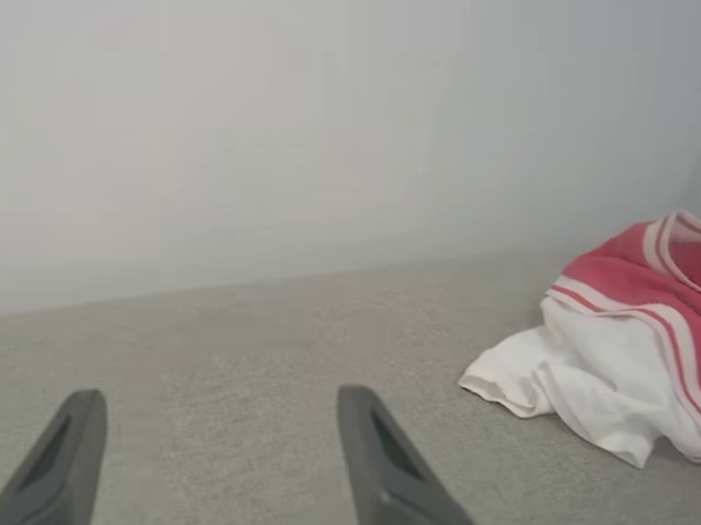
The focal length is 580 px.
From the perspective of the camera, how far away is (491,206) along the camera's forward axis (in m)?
0.64

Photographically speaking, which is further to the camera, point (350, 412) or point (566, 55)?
point (566, 55)

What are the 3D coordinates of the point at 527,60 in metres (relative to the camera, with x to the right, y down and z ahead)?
(0.154, -0.181, 0.577)

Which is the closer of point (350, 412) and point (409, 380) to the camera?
point (350, 412)

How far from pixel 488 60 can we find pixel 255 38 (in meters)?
0.22

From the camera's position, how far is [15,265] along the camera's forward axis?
17.79 inches

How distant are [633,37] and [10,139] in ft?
1.87

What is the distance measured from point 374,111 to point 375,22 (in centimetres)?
7.1

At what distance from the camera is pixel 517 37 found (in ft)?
1.84

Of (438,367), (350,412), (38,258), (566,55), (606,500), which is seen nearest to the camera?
(350,412)

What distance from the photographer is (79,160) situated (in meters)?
0.44

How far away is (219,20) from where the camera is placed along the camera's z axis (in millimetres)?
442

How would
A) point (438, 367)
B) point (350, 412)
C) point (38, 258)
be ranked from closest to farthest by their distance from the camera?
point (350, 412) < point (438, 367) < point (38, 258)

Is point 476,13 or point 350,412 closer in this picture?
point 350,412

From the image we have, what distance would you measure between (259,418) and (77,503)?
22.3cm

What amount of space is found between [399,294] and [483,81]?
0.25 m

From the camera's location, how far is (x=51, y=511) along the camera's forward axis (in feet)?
0.22

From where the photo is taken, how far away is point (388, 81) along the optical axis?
1.726 ft

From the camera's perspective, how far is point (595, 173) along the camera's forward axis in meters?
0.68

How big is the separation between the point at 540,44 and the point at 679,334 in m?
0.35

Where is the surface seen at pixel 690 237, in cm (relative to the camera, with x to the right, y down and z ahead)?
(17.9, -1.2, 35.1)

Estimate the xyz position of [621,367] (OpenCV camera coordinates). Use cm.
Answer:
(12.9, 5.2, 30.8)

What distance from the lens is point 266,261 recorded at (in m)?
0.55
